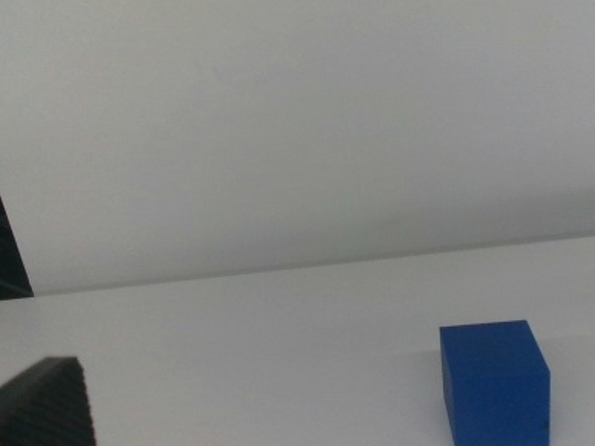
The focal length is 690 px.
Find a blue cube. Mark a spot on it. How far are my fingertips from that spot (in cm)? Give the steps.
Where the fingertips would meet: pixel (362, 395), depth ≈ 11.9 cm
Blue cube: pixel (496, 386), depth ≈ 35.3 cm
Forward = object depth - fingertip depth = 35.3 - 11.9 = 23.4 cm
Right of the fingertips ≈ 7.5 cm
Down from the fingertips ≈ 5.2 cm
Total distance = sqrt(forward^2 + right^2 + down^2) = sqrt(23.4^2 + 7.5^2 + 5.2^2) = 25.1 cm
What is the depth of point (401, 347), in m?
0.474
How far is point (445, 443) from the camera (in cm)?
38.4
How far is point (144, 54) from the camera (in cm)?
56.8
